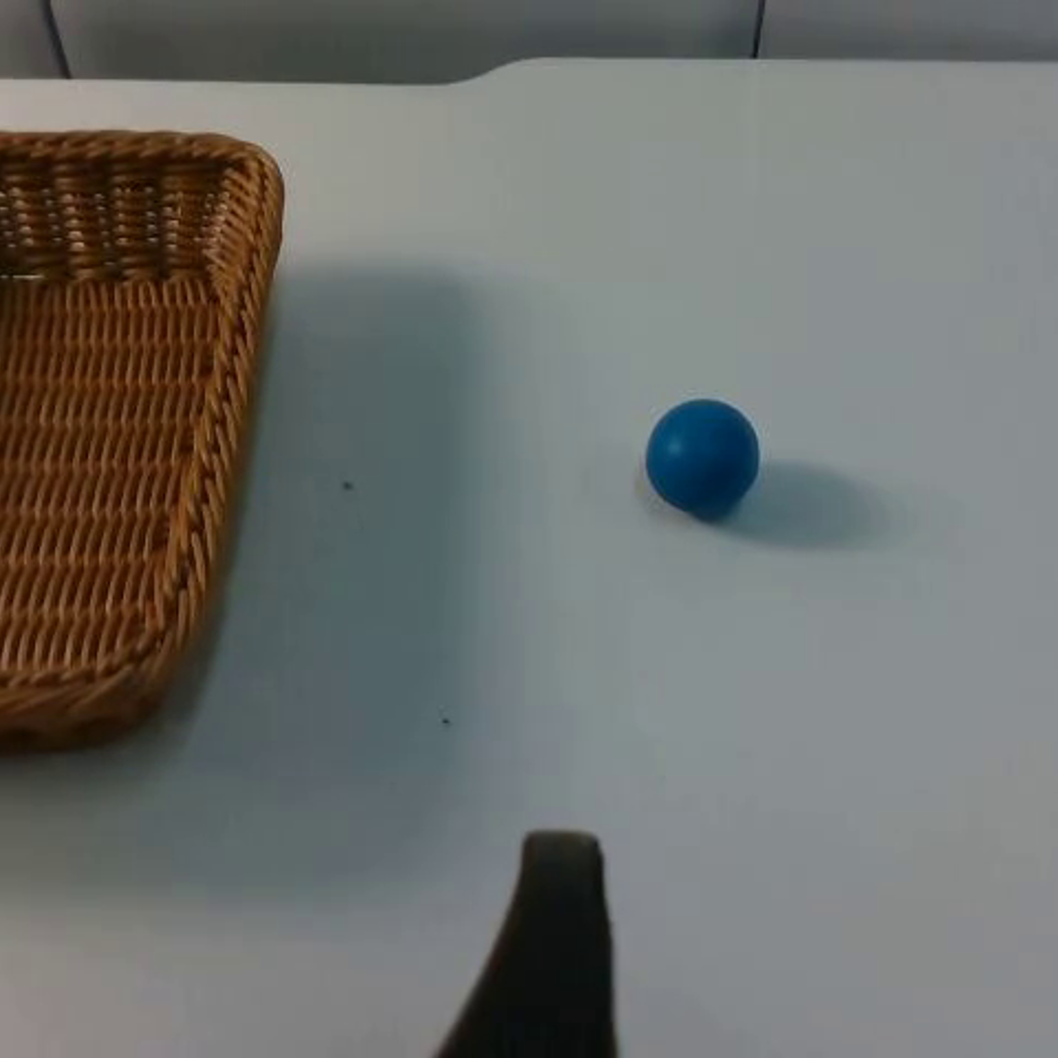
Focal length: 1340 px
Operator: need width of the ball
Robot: Probably around 4.2 centimeters.
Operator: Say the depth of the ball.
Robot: I'd estimate 49.6 centimeters.
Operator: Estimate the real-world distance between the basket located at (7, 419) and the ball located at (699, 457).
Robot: That's roughly 28.1 centimeters.
